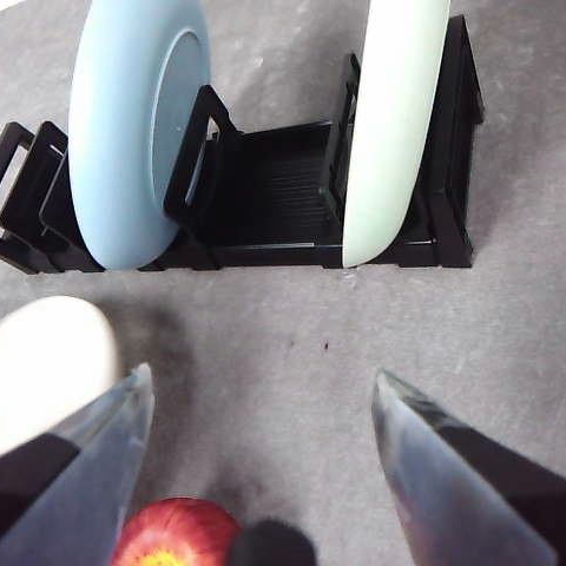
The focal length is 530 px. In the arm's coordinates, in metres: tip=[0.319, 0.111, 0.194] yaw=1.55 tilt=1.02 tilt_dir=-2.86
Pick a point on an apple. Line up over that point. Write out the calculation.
Apple: at (177, 533)
Going straight down, the gripper lands at: (412, 512)
Error right in the image ≈ -0.101 m
Error up in the image ≈ -0.013 m
Image right, in the arm's axes = (cos(yaw), sin(yaw)) = (cos(1.55), sin(1.55)) = (0.021, 1.000)
Image up, in the arm's axes = (-sin(yaw), cos(yaw)) = (-1.000, 0.021)
Move = error right × image right + error up × image up = -0.101 × (0.021, 1.000) + (-0.013) × (-1.000, 0.021) = (0.011, -0.101) m
Goal = tip + move = (0.319, 0.111) + (0.011, -0.101) = (0.330, 0.010) m
Distance to move = √(0.011² + (-0.101)²) = 0.102 m
Lined up to begin with (within 0.02 m)? 0.102 ≥ 0.02, so no
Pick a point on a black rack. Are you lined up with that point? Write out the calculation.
Black rack: at (267, 177)
Going straight down, the gripper lands at: (412, 512)
Error right in the image ≈ -0.073 m
Error up in the image ≈ 0.244 m
Image right, in the arm's axes = (cos(yaw), sin(yaw)) = (cos(1.55), sin(1.55)) = (0.021, 1.000)
Image up, in the arm's axes = (-sin(yaw), cos(yaw)) = (-1.000, 0.021)
Move = error right × image right + error up × image up = -0.073 × (0.021, 1.000) + 0.244 × (-1.000, 0.021) = (-0.246, -0.068) m
Goal = tip + move = (0.319, 0.111) + (-0.246, -0.068) = (0.073, 0.043) m
Distance to move = √((-0.246)² + (-0.068)²) = 0.255 m
Lined up (within 0.02 m)? 0.255 ≥ 0.02, so no
